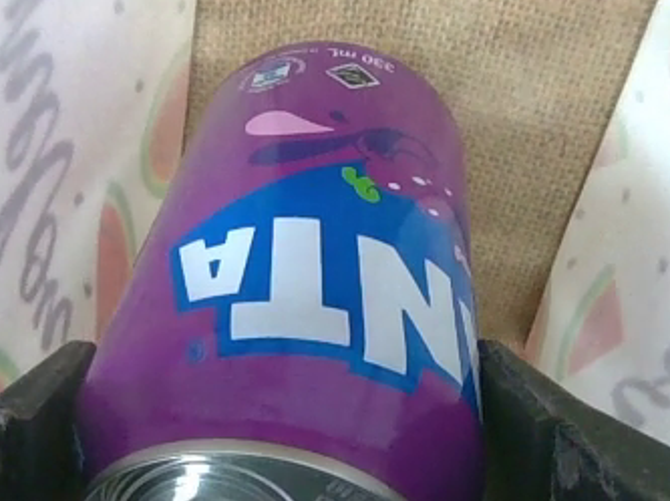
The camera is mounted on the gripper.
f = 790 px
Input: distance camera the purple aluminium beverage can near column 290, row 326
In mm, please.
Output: Approximately 106 mm
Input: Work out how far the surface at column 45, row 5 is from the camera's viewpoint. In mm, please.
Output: Approximately 141 mm
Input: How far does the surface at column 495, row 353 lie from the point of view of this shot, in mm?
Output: Approximately 136 mm
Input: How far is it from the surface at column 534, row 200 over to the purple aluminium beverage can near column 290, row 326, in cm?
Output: Approximately 14.6 cm
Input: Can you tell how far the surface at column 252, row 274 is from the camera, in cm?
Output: Approximately 11.3 cm
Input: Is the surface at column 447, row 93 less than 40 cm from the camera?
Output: Yes
